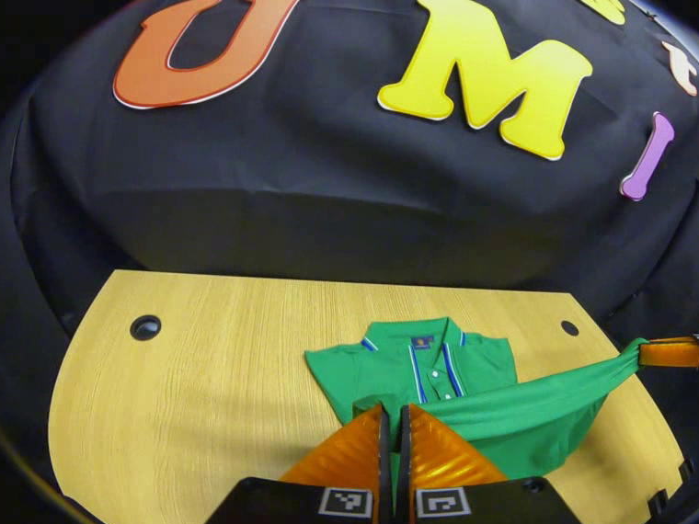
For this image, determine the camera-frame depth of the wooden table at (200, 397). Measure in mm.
291 millimeters
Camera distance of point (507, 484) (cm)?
5 centimeters
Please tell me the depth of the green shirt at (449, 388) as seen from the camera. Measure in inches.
14 inches
